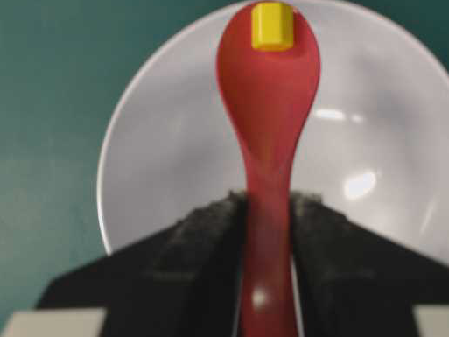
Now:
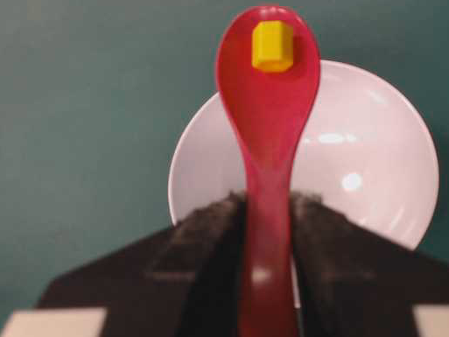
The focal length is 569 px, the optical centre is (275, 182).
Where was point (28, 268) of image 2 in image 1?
out of view
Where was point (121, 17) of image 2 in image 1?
out of view
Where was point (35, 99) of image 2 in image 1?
out of view
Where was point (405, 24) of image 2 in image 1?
out of view
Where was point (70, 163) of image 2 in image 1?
out of view
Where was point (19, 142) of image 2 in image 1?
out of view
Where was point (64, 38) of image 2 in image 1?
out of view
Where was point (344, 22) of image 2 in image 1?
out of view
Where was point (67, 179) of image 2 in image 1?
out of view
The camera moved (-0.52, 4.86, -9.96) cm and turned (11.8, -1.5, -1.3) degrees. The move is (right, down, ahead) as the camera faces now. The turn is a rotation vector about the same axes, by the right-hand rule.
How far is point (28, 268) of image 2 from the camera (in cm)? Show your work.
In image 1: out of view, so can't triangulate
Estimated depth ≈ 39.4 cm
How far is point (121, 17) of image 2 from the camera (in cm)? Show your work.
In image 1: out of view, so can't triangulate
Estimated depth ≈ 48.2 cm
